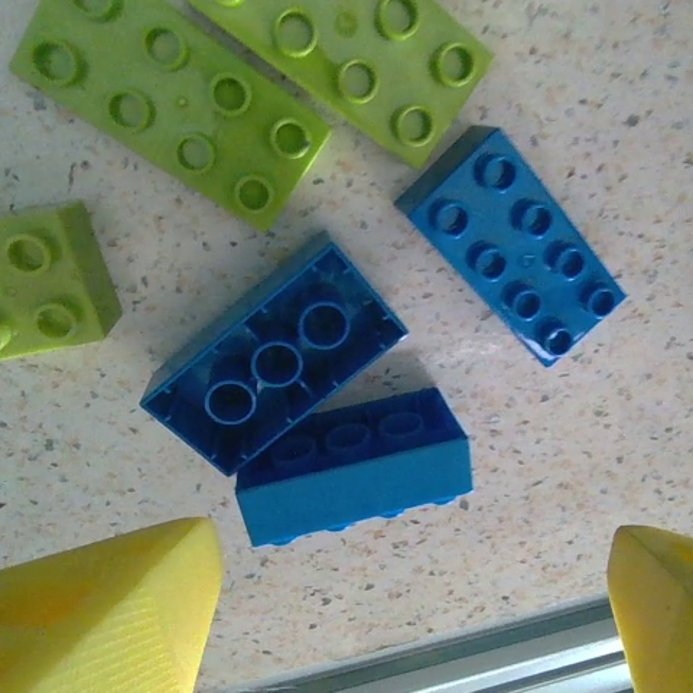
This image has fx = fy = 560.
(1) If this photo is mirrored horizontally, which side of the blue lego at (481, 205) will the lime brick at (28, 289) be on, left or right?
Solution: right
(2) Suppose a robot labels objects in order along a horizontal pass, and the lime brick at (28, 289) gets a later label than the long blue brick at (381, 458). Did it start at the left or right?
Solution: right
